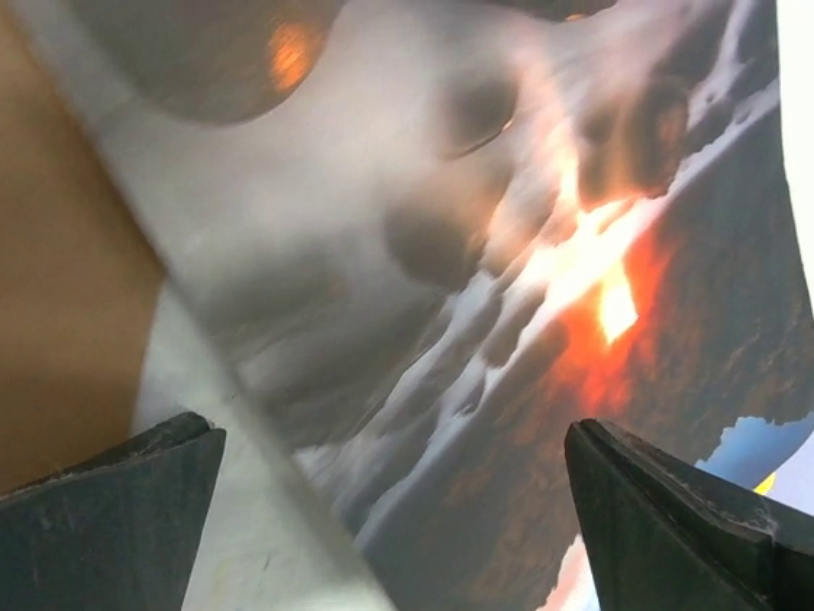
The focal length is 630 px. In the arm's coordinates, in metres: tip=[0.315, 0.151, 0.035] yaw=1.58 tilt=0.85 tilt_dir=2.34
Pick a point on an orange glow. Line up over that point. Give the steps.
Orange glow: pixel (291, 47)
Spot straight below the gripper: (318, 386)
Offset right in the picture ≈ -0.003 m
Offset up in the picture ≈ 0.084 m
Picture right, in the arm's axes = (cos(yaw), sin(yaw)) = (cos(1.58), sin(1.58)) = (-0.009, 1.000)
Picture up, in the arm's axes = (-sin(yaw), cos(yaw)) = (-1.000, -0.009)
Move = offset right × picture right + offset up × picture up = -0.003 × (-0.009, 1.000) + 0.084 × (-1.000, -0.009) = (-0.084, -0.004) m
Target = tip + move = (0.315, 0.151) + (-0.084, -0.004) = (0.231, 0.147) m
Distance to move = √((-0.084)² + (-0.004)²) = 0.084 m
Already lined up (within 0.02 m)? 0.084 ≥ 0.02, so no
